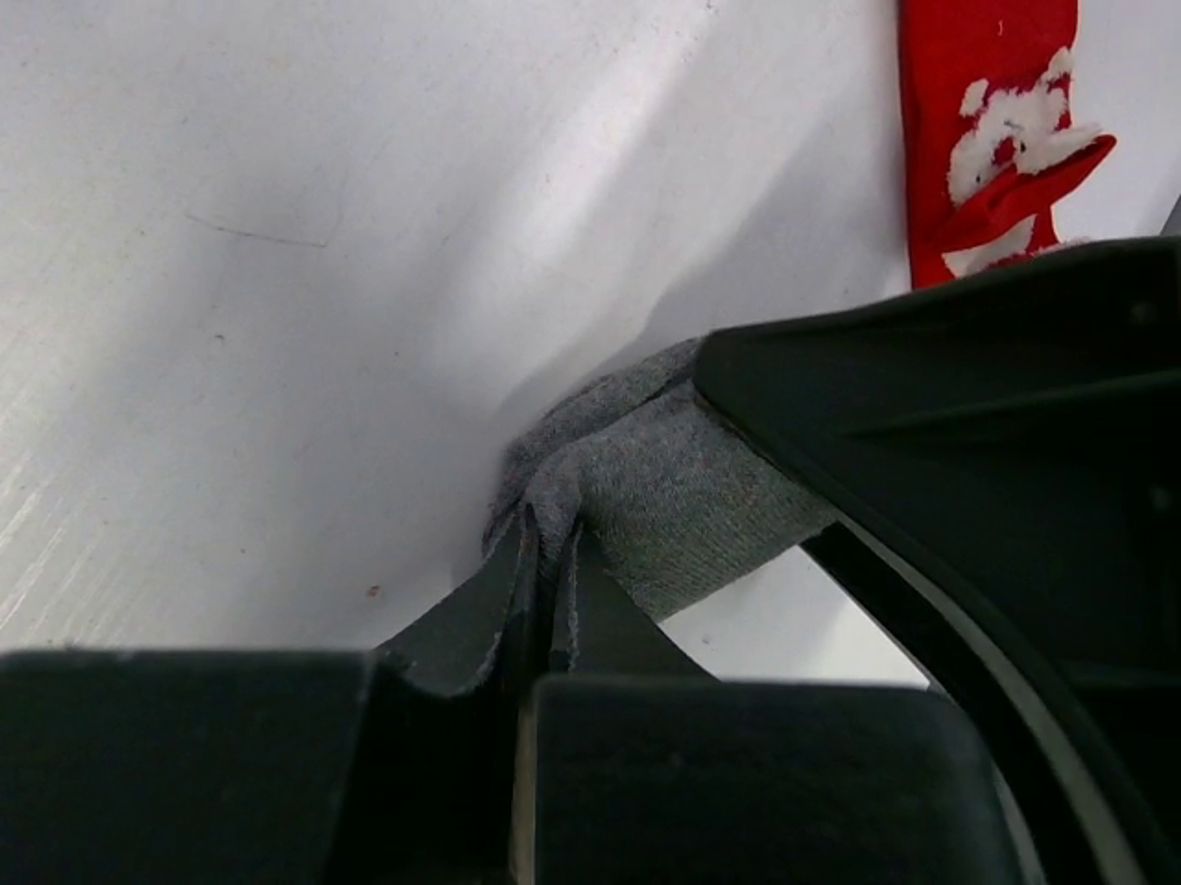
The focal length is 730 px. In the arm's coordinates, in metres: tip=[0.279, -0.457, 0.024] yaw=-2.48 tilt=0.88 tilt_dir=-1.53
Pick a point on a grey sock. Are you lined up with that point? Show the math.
Grey sock: at (683, 498)
Where the gripper would land, going straight down: (521, 513)
Gap right in the picture ≈ 0.015 m
Gap up in the picture ≈ 0.010 m
Picture right, in the arm's axes = (cos(yaw), sin(yaw)) = (cos(-2.48), sin(-2.48)) = (-0.789, -0.614)
Picture up, in the arm's axes = (-sin(yaw), cos(yaw)) = (0.614, -0.789)
Move = gap right × picture right + gap up × picture up = 0.015 × (-0.789, -0.614) + 0.010 × (0.614, -0.789) = (-0.006, -0.017) m
Target = tip + move = (0.279, -0.457) + (-0.006, -0.017) = (0.273, -0.474) m
Length of the move = √((-0.006)² + (-0.017)²) = 0.018 m
Lined up (within 0.02 m)? 0.018 < 0.02, so yes
